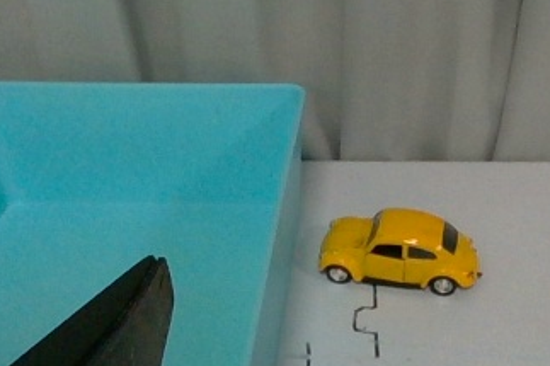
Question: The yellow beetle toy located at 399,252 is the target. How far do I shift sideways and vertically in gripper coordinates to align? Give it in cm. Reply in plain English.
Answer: The alignment correction needed for the yellow beetle toy located at 399,252 in the gripper frame is 0.8 cm to the right and 22.1 cm down.

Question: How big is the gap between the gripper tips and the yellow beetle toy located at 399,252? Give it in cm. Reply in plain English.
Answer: Straight-line range from the fingertips to the yellow beetle toy located at 399,252: 33.7 cm.

